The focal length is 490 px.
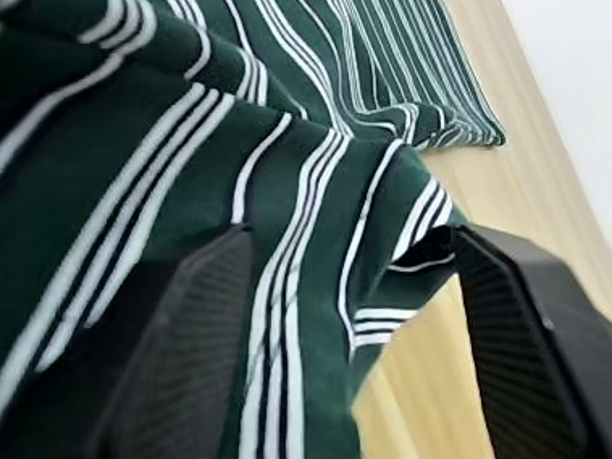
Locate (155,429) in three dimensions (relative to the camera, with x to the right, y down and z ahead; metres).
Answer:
(-0.019, 0.025, 0.063)

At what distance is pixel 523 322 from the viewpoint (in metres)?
0.067

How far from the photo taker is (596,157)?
58.2 cm

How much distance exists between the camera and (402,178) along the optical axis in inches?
5.64

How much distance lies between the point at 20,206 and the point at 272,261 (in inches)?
2.21

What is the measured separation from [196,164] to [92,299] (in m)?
0.035

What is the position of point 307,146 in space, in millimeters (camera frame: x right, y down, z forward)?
(0, -23, 134)

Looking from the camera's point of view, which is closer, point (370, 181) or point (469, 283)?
point (469, 283)

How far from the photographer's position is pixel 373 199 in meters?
0.141

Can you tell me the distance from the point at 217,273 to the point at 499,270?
0.146ft

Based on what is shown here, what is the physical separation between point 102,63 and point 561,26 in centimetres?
62.0

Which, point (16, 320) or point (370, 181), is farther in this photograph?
point (370, 181)

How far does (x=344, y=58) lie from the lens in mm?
206

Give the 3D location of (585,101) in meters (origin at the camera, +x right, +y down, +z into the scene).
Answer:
(0.328, -0.151, 0.573)

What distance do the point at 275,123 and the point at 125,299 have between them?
7.1 cm

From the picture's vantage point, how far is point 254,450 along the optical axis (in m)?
0.103

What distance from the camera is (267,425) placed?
0.107m

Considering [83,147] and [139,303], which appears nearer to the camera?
[139,303]

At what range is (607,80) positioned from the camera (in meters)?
0.556

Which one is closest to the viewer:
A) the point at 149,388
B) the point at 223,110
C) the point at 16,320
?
the point at 149,388

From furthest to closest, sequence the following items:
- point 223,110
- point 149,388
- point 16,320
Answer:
point 223,110
point 16,320
point 149,388

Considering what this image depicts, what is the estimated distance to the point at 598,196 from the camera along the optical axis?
1.938 feet

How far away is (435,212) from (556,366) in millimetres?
83
